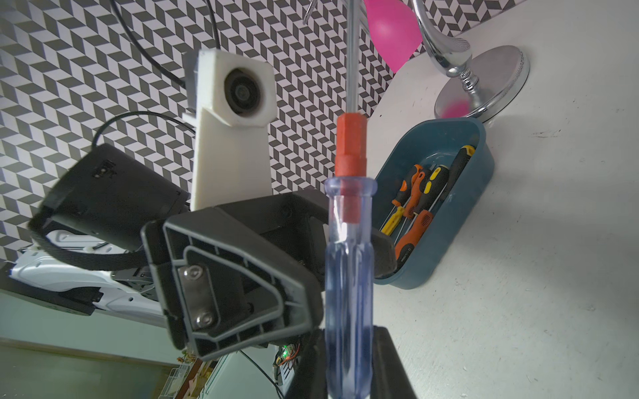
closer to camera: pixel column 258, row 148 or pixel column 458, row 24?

Pixel column 258, row 148.

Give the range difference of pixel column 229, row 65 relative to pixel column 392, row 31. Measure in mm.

-263 millimeters.

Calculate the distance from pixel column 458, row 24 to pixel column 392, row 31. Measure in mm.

262 millimeters.

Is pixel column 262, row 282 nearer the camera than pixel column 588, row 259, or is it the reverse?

Pixel column 262, row 282.

